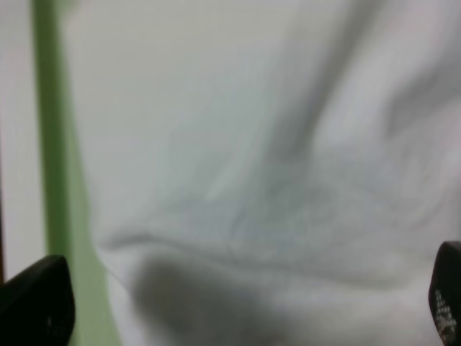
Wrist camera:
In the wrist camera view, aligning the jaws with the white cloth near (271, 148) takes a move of 0.013 m to the right and 0.014 m up.
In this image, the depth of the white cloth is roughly 0.185 m.
